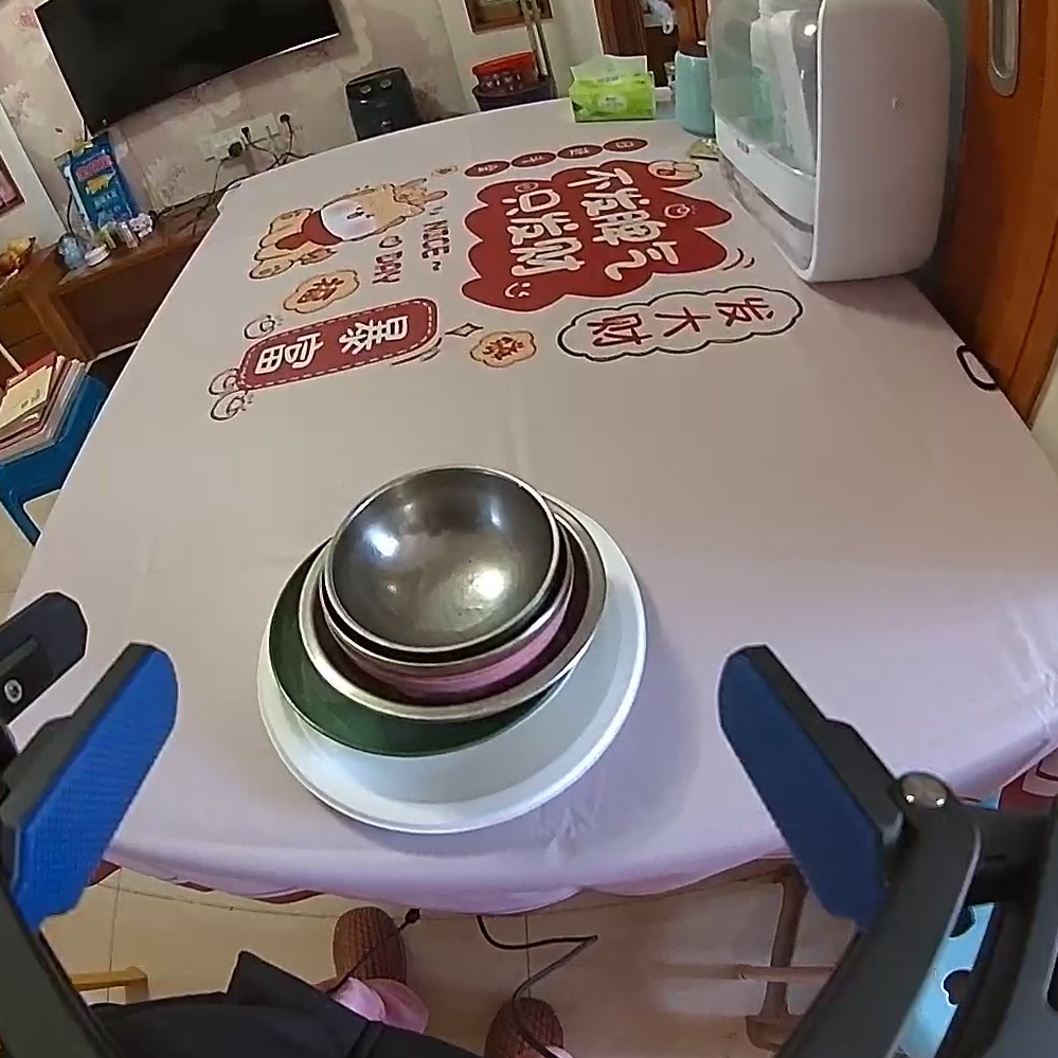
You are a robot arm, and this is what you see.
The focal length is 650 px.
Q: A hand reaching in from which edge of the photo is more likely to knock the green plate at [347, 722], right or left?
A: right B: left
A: B
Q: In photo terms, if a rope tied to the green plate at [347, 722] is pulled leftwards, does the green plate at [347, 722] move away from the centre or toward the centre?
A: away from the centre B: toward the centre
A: A
